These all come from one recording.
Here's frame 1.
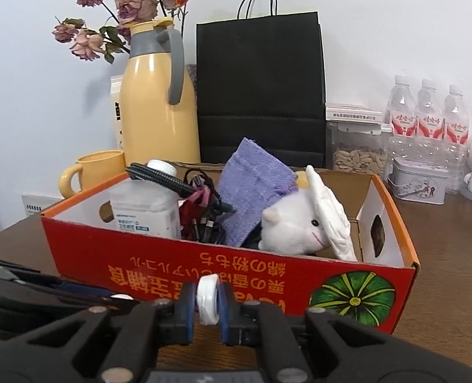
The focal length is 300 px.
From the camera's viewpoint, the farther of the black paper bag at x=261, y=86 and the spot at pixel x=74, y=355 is the black paper bag at x=261, y=86.
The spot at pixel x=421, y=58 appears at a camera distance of 50 centimetres.
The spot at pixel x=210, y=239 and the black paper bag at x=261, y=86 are 35 centimetres apart.
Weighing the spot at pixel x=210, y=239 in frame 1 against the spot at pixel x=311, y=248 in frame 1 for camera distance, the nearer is the spot at pixel x=311, y=248 in frame 1.
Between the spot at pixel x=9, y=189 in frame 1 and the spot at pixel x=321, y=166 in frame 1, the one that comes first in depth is the spot at pixel x=321, y=166 in frame 1.
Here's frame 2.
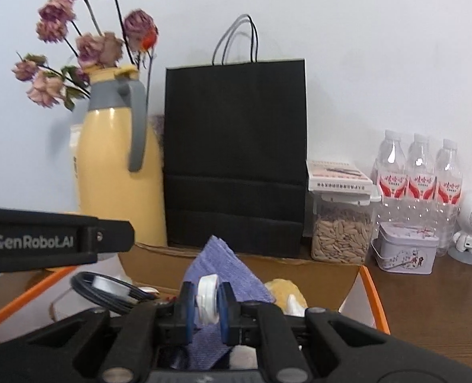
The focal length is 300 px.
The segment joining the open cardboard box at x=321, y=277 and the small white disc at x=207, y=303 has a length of 23 centimetres.
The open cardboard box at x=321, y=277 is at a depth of 33 centimetres.
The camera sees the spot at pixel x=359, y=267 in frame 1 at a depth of 17 centimetres.
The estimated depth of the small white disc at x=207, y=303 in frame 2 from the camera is 13 centimetres.
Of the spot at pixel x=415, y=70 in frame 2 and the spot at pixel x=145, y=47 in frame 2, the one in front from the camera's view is the spot at pixel x=145, y=47 in frame 2.
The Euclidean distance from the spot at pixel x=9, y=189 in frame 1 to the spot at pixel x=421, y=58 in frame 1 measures 164 centimetres.
